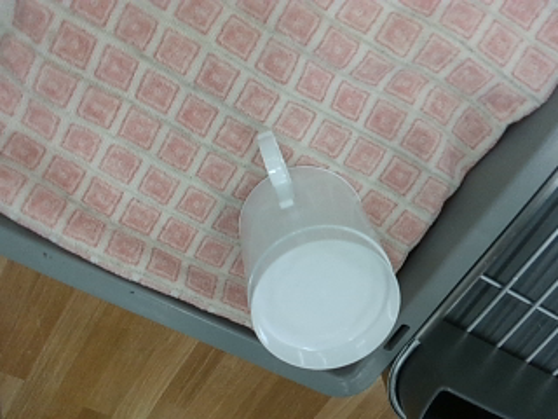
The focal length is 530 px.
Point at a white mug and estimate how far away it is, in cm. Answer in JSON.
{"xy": [325, 299], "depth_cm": 23.6}
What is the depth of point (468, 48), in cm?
26.4
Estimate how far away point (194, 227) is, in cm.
29.7
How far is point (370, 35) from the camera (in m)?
0.264
